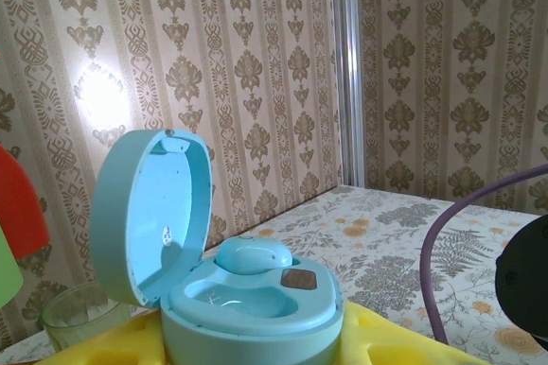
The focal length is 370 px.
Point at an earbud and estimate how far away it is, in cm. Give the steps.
Position in the image: (241, 254)
Edges: (217, 256), (291, 256)
Size in the image = 291 - 217 = 74 px
Physical size ≈ 2.0 cm
Distance from the camera = focal length × physical size / size in the image = 370 × 2.0 / 74 = 10.0 cm
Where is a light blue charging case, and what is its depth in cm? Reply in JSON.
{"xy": [155, 190], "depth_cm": 9.5}
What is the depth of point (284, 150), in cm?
78.1
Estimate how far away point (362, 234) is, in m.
0.64
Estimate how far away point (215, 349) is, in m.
0.06
